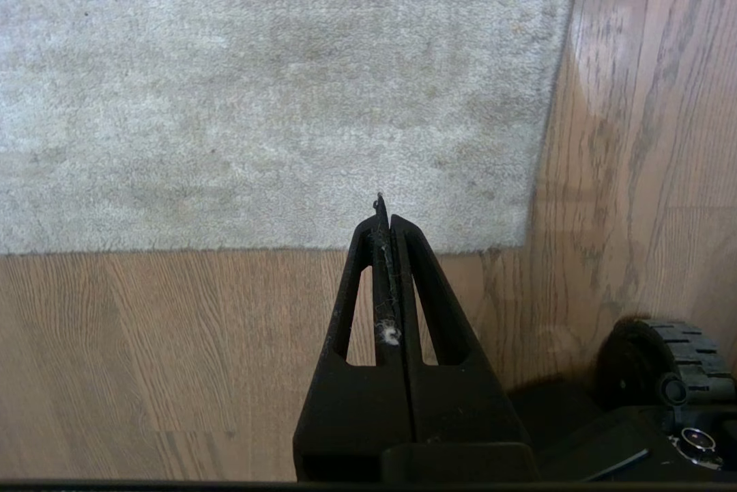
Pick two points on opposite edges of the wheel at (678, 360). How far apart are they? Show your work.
True size ≈ 14.0 cm
Edges: (597, 364), (723, 358)
Apparent size = sqrt((723 - 597)^2 + (364 - 358)^2) = 126 px
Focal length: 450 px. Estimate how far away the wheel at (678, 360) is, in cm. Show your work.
Depth = focal length * true size / apparent size = 450 * 14.0 / 126 = 50.0 cm
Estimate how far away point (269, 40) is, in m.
0.412
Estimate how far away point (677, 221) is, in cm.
49.1
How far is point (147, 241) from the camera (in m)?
0.495
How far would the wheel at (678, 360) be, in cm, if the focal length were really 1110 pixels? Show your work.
Depth = focal length * true size / apparent size = 1110 * 14.0 / 126 = 123.3 cm
